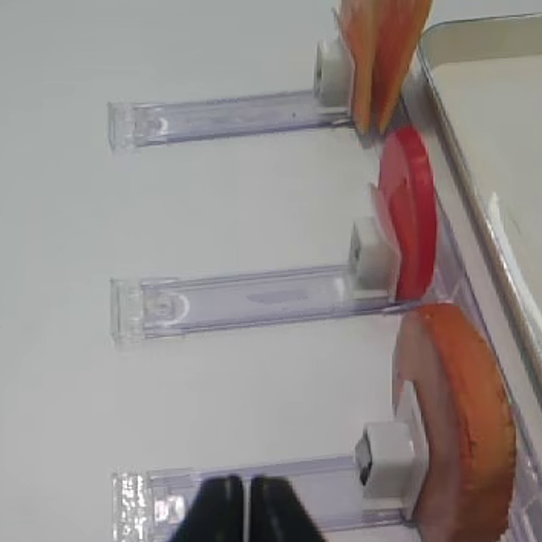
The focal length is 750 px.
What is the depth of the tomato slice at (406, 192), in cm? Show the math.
Physical size ≈ 7.8 cm
Edge pixels: (397, 130), (423, 295)
Size in the image = √((423 − 397)² + (295 − 130)²) = 167 px
Depth = focal length × physical size ÷ size in the image = 750 × 7.8 ÷ 167 = 35.0 cm
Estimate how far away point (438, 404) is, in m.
0.267
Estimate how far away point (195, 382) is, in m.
0.369
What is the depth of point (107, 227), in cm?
43.2
